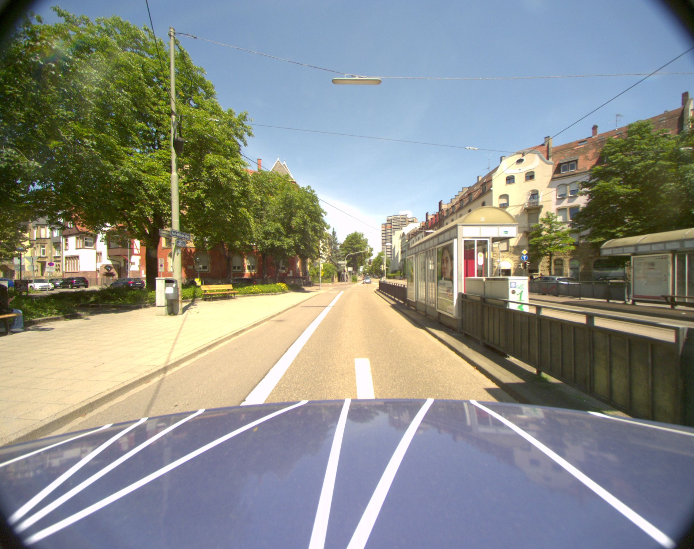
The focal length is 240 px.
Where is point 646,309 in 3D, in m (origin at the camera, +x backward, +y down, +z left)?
(-9.82, 1.30, -12.01)

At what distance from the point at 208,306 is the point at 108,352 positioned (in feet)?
23.1

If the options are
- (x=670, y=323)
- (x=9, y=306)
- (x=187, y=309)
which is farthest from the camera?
(x=187, y=309)

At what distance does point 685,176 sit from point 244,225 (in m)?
27.4

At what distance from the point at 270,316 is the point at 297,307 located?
3694 millimetres

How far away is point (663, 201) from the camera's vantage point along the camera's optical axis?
18795 mm

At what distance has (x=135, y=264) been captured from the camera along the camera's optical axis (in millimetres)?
41499

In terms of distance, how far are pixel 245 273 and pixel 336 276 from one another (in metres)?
20.9

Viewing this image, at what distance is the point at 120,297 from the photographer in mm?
11118

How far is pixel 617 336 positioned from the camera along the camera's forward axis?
2254 mm

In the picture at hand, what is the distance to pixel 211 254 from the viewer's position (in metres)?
32.6

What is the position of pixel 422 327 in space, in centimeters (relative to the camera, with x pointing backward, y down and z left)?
(-728, 149, -222)

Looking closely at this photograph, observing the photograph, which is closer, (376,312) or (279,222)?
(376,312)

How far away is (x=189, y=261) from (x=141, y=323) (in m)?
26.9

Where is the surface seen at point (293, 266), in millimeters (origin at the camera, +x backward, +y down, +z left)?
(-39492, -1810, 8823)

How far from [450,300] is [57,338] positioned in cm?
953

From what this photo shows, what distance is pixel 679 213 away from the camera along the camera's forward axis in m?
15.2

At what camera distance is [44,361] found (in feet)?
14.6

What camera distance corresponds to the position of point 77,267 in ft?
138

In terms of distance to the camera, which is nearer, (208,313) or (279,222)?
(208,313)

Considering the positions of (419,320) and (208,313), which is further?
(208,313)

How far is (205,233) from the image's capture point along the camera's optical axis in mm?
17250

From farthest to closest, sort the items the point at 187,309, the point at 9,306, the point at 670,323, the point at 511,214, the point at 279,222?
the point at 511,214, the point at 279,222, the point at 187,309, the point at 670,323, the point at 9,306
